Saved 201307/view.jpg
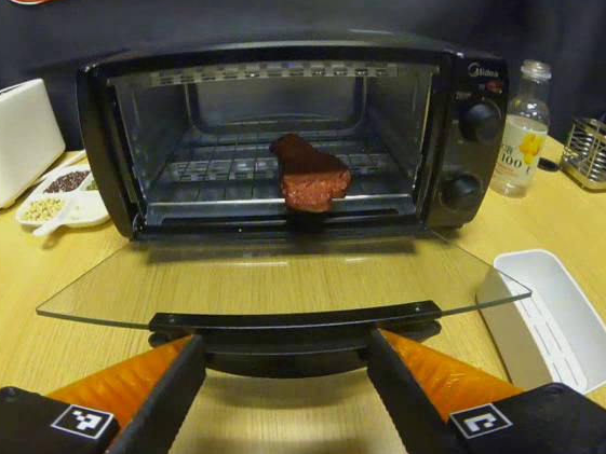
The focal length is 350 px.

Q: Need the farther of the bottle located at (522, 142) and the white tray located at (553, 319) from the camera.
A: The bottle.
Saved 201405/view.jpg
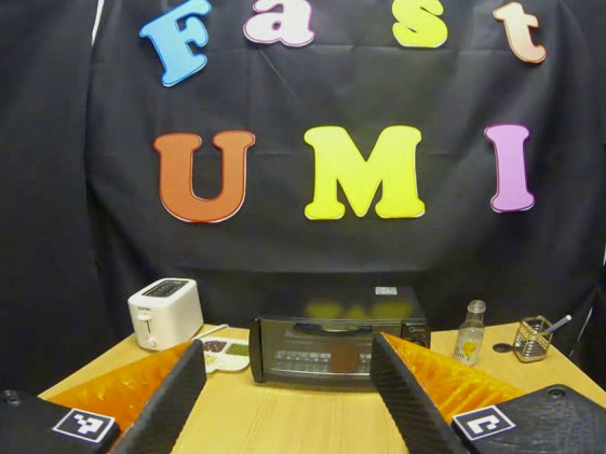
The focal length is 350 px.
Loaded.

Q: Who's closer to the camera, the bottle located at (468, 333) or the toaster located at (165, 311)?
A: The bottle.
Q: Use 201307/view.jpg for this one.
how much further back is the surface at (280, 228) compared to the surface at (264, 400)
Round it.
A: 0.11 metres.
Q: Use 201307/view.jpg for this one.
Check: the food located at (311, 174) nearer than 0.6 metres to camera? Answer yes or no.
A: Yes.
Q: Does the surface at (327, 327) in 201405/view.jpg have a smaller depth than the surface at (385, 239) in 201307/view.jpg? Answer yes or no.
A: No.
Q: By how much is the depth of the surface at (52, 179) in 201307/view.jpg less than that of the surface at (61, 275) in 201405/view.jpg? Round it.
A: 0.44 metres.
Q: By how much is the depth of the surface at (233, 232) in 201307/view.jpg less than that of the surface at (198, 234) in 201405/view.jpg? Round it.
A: 0.71 metres.
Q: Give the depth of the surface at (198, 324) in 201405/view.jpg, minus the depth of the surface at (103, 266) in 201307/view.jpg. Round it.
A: 0.64 metres.
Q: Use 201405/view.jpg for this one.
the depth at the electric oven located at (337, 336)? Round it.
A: 0.63 metres.
